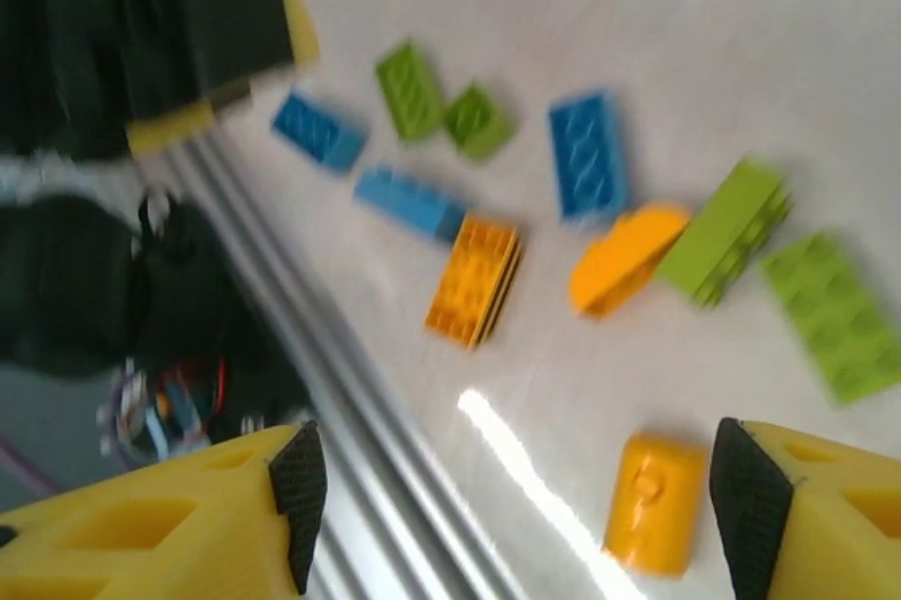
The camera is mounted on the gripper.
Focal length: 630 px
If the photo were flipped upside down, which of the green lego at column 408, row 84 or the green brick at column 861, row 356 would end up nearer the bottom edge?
The green lego
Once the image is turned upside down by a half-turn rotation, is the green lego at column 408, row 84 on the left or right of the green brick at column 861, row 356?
Right
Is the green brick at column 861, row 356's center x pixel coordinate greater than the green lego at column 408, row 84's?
Yes
